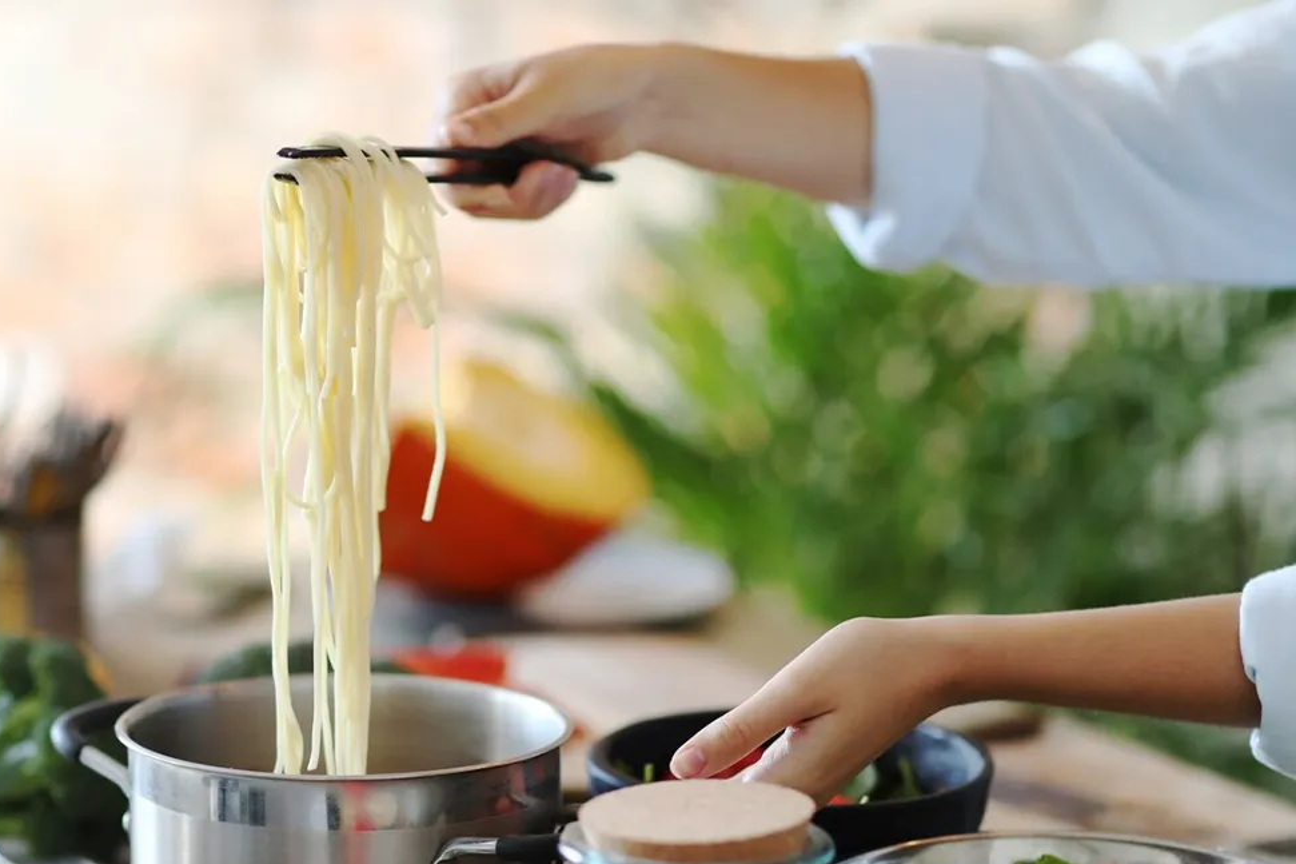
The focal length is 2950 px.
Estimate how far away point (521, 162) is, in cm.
156.8
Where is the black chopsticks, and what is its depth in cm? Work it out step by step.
Location: (466, 176)
Opposite edges: (280, 158), (610, 176)
Span in pixels = sqrt((610 - 280)**2 + (176 - 158)**2) = 330 px
Physical span ~ 17.5 cm
Depth = focal length * physical span / span in pixels = 2950 * 17.5 / 330 = 156.4 cm
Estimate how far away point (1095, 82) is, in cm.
172.6
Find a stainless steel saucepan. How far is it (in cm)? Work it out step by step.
Location: (334, 849)
Opposite edges: (132, 840), (554, 853)
Span in pixels = sqrt((554 - 132)**2 + (853 - 840)**2) = 422 px
Physical span ~ 18.7 cm
Depth = focal length * physical span / span in pixels = 2950 * 18.7 / 422 = 130.7 cm
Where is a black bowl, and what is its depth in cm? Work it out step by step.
Location: (846, 825)
Opposite edges: (590, 748), (987, 800)
Span in pixels = sqrt((987 - 590)**2 + (800 - 748)**2) = 400 px
Physical span ~ 19.1 cm
Depth = focal length * physical span / span in pixels = 2950 * 19.1 / 400 = 140.9 cm
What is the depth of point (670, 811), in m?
1.160
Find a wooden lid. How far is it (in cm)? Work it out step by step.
Location: (698, 821)
Opposite edges: (578, 821), (810, 820)
Span in pixels = sqrt((810 - 578)**2 + (821 - 820)**2) = 232 px
Physical span ~ 9.0 cm
Depth = focal length * physical span / span in pixels = 2950 * 9.0 / 232 = 114.4 cm
